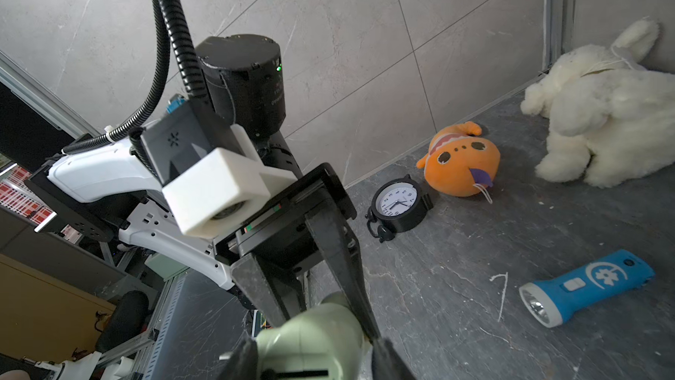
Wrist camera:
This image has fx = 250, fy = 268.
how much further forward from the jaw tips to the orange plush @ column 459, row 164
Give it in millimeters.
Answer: 340 millimeters
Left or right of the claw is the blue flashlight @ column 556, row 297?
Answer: right
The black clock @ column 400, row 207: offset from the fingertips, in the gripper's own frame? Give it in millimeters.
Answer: right: 158 millimeters / down: 139 millimeters / forward: 384 millimeters
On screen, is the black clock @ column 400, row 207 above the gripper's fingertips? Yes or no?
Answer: yes
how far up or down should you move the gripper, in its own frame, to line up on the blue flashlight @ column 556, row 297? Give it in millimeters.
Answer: down: 125 millimeters
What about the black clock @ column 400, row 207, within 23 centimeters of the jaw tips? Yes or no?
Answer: no
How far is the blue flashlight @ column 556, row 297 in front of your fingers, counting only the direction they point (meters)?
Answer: 0.150 meters
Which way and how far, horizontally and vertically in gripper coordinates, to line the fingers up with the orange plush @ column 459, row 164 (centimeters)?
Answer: right: 23.1 centimeters / down: 4.0 centimeters
